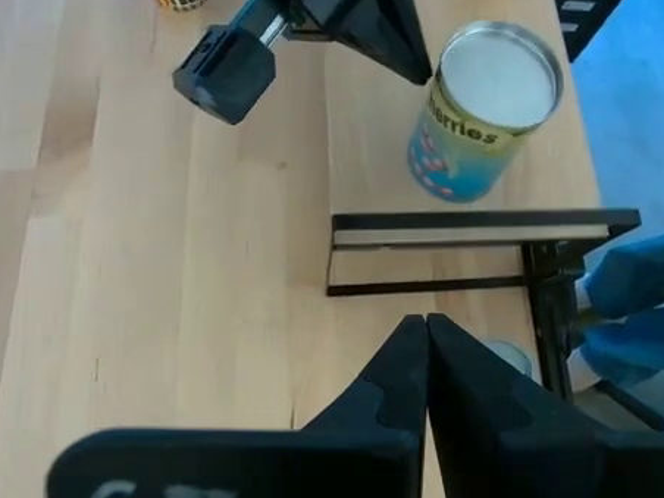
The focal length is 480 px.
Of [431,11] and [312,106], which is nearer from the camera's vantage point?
[431,11]

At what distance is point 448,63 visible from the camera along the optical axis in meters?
0.246

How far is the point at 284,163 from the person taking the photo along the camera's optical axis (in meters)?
0.492

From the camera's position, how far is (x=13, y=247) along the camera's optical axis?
454mm

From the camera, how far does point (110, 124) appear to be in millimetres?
498

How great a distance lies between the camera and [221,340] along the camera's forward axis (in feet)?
1.427

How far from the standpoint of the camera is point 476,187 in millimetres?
298

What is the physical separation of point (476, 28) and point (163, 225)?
0.335m

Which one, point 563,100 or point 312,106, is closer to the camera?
point 563,100

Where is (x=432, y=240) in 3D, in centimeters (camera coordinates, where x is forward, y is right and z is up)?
(29.1, 6.3, 0.5)

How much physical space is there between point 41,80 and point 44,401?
1.049 ft

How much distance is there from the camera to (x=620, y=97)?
4.915 feet

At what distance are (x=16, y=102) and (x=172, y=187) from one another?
0.596 ft

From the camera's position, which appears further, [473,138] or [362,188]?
[362,188]

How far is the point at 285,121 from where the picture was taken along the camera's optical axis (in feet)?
1.666

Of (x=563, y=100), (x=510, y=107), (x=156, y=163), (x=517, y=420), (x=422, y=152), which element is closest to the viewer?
(x=517, y=420)

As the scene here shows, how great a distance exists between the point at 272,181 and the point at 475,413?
438 millimetres

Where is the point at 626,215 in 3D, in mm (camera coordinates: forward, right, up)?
(292, 192, 22)

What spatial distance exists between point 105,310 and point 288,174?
210mm

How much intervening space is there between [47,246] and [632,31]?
1912mm

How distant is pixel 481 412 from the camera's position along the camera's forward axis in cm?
6.2

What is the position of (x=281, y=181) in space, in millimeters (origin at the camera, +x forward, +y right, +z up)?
(486, -49, 68)

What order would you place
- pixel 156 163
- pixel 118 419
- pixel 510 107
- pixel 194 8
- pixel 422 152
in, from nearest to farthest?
pixel 510 107 → pixel 422 152 → pixel 118 419 → pixel 156 163 → pixel 194 8
